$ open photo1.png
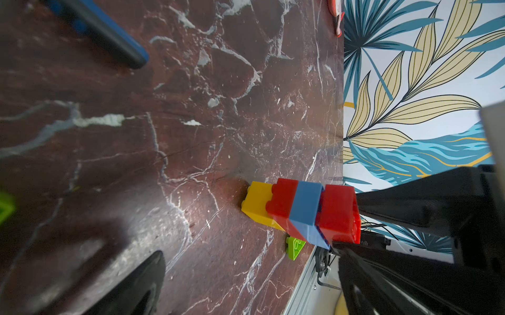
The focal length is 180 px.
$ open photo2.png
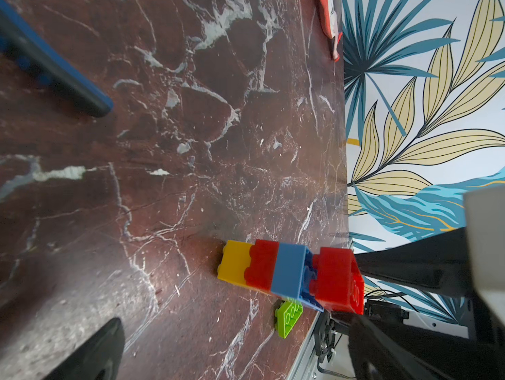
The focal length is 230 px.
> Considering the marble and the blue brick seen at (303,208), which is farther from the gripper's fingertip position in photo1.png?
The marble
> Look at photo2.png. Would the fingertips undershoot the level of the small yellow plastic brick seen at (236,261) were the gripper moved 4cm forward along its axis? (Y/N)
Y
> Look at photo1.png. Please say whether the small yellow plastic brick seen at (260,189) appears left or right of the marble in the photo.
Right
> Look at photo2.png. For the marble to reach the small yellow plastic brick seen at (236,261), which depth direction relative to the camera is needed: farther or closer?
Farther
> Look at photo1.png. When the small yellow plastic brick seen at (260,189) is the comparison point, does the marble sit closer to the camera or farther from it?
Closer
